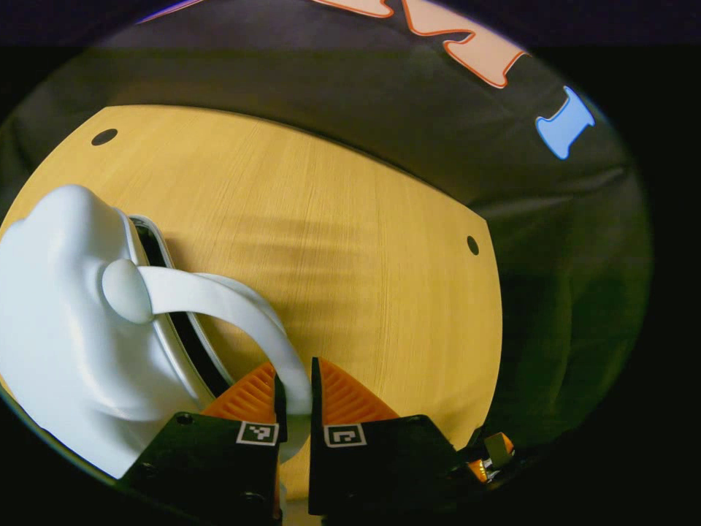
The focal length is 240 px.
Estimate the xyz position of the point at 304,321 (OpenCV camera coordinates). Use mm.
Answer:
(-55, 83, 276)

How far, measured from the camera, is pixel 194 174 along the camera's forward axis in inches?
10.39

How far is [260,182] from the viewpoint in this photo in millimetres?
315

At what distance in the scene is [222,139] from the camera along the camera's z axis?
0.301 meters

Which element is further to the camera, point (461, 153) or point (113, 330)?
point (461, 153)

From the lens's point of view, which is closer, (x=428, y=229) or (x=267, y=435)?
(x=267, y=435)

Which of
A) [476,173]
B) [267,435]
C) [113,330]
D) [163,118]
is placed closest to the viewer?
[267,435]

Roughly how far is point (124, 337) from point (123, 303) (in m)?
0.032

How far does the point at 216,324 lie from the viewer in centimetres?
21.4

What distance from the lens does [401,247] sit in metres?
0.410

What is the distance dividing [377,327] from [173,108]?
0.595 m

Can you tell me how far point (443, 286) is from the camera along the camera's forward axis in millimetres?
436

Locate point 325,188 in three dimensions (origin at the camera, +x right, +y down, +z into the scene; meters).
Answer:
(-0.038, -0.140, 0.369)

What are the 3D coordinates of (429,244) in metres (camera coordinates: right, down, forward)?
(0.162, -0.042, 0.454)

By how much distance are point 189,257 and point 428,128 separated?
1.485ft

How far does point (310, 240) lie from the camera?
0.327 meters

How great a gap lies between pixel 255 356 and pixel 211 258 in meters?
0.143

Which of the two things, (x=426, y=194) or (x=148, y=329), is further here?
(x=426, y=194)

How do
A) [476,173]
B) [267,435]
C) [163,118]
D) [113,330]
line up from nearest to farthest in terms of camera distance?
1. [267,435]
2. [113,330]
3. [163,118]
4. [476,173]

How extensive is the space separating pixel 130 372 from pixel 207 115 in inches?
18.71

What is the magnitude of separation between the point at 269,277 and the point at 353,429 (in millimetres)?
240

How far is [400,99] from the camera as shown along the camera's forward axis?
0.948 ft

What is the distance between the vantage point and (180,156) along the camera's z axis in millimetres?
257
